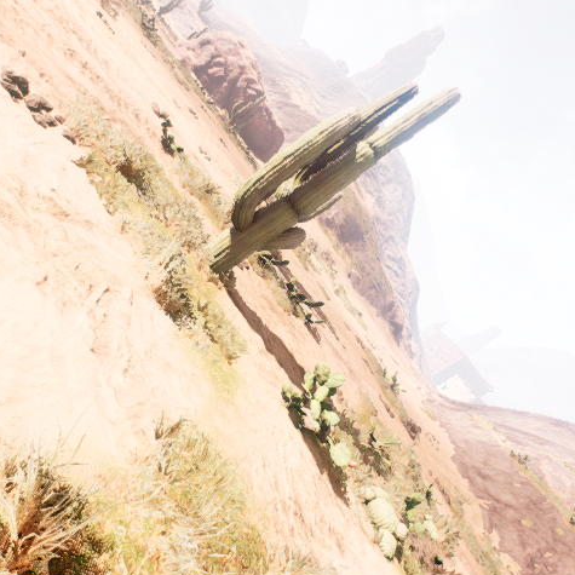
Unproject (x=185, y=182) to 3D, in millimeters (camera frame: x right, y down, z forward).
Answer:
(-1658, -1723, 6086)

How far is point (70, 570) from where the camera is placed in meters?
1.36

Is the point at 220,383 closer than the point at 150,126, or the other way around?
the point at 220,383

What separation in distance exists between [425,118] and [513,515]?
556 inches

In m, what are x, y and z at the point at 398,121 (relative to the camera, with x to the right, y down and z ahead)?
(1.27, -1.93, 4.42)

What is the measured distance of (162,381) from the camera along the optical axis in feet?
8.00

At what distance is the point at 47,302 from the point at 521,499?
58.1 feet

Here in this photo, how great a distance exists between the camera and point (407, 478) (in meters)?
7.61

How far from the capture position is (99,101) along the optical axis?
469 cm

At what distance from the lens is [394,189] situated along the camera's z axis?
252ft

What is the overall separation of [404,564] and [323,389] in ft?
6.66

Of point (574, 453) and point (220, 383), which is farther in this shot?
point (574, 453)

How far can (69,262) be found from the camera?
7.44 feet

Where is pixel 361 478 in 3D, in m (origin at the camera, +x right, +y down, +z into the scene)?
(0.86, 2.26, 4.86)

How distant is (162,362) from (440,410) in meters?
21.8

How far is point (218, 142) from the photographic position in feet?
46.8

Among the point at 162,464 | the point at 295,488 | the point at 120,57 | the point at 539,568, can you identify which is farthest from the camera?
the point at 539,568

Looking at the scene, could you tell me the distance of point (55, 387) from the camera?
5.62 ft

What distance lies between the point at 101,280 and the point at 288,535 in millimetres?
2097

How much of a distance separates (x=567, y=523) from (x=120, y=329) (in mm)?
17833

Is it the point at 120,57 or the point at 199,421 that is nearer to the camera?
the point at 199,421

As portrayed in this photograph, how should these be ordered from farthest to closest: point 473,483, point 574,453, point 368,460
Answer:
point 574,453, point 473,483, point 368,460

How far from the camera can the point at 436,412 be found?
69.1 ft
